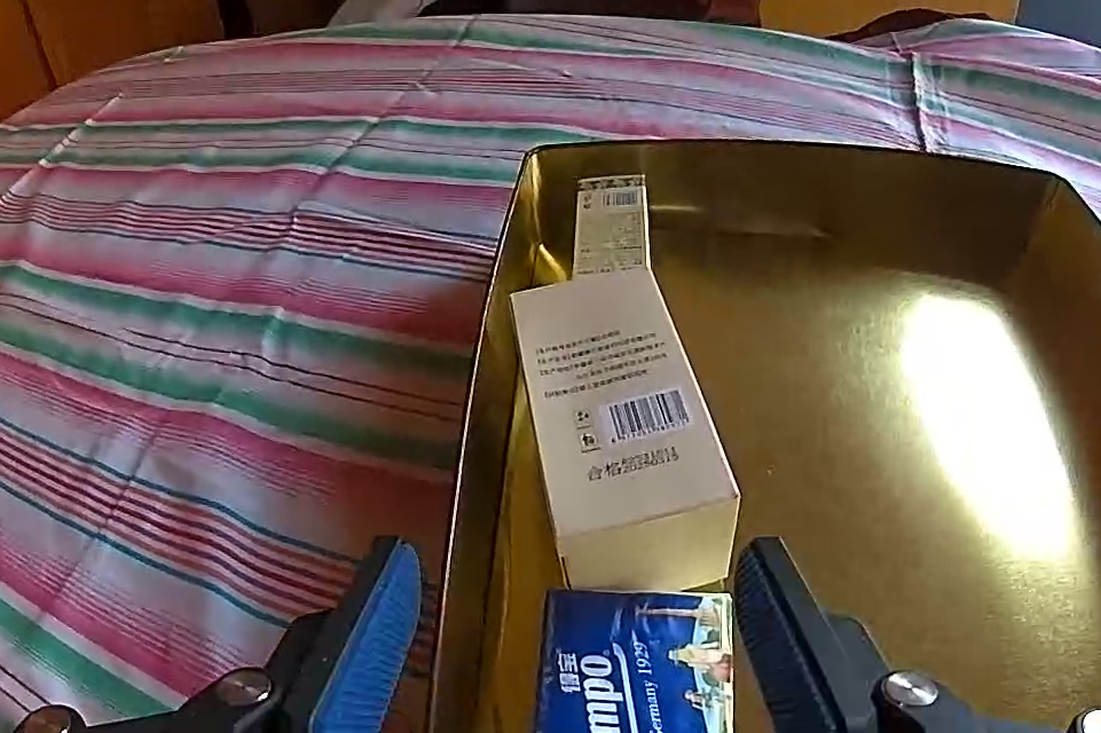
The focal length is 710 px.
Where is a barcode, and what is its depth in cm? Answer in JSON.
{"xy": [658, 412], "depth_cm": 19.8}
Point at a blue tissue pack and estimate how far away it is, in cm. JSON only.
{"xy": [632, 717], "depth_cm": 16.2}
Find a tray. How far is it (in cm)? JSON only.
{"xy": [989, 454], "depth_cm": 24.7}
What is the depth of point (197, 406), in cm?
27.8
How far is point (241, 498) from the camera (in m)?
0.245
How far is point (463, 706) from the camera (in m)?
0.167
